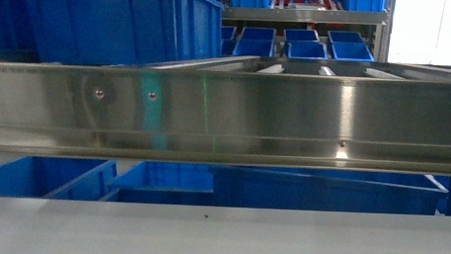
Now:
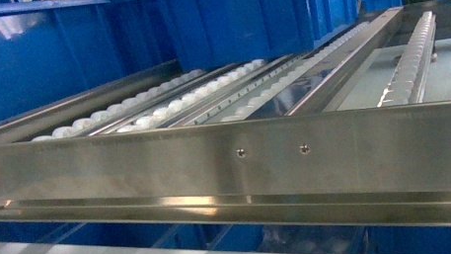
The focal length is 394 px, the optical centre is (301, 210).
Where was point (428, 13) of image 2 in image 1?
[279, 65]
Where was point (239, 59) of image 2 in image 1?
[104, 62]
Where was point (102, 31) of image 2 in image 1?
out of view
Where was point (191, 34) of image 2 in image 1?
[57, 30]
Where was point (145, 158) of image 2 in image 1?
[5, 88]
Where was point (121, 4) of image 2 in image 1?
out of view
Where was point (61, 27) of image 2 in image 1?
out of view
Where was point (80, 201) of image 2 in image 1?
out of view
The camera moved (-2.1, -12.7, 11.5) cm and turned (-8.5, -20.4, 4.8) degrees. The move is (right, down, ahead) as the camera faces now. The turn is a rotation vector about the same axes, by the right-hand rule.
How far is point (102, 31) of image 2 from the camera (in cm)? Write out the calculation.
Match in image 1: out of view, so can't triangulate
Estimated depth: about 78.4 cm
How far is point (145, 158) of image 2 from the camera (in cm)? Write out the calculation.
Match in image 1: (5, 88)
Lens distortion: small
With the camera's turn undone = (5, 88) rotated by (8.5, 20.4, -4.8) degrees = (166, 65)
Parallax in y = 65 - 158 = -93 px
Pixels from centre = 65 - 210 = -145 px
Depth = (focal length * move down - pixels from centre * move ahead) / parallax = (394 * (-12.7) - (-145) * 11.5) / (-93) = (-5003.8 - (-1667.5)) / (-93) = -3336.3 / (-93) = 35.9 cm
